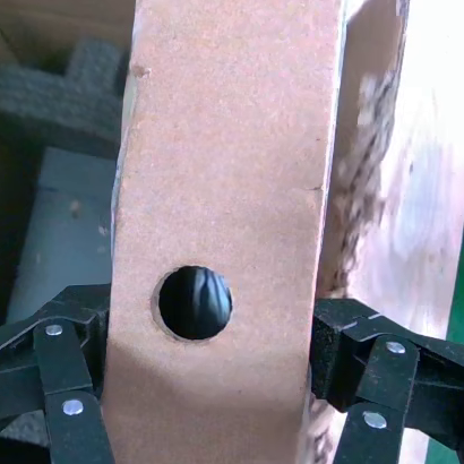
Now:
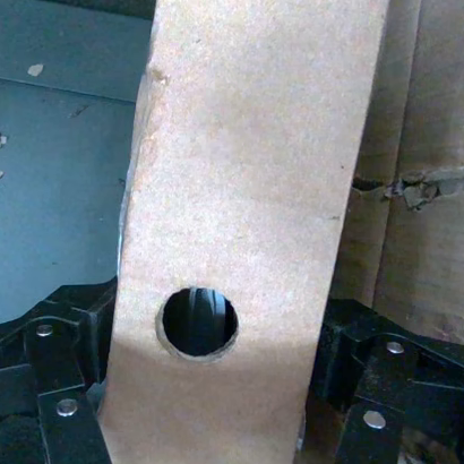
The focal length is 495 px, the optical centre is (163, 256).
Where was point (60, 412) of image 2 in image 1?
on the gripper
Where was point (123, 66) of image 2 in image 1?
hidden
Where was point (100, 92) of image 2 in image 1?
hidden
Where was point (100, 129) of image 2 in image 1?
hidden
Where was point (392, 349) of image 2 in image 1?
on the gripper
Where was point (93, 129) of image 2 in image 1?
hidden
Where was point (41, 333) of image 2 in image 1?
on the gripper
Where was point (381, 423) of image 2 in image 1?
on the gripper
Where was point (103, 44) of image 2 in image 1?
hidden
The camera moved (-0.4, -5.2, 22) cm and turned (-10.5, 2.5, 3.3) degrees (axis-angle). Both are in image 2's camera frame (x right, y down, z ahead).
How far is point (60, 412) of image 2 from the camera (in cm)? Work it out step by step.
Match in image 1: it moves with the camera, so can't triangulate
Depth by eye ≈ 8.9 cm
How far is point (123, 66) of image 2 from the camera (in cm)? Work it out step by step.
Match in image 1: hidden, so can't triangulate
Depth by eye ≈ 22.4 cm
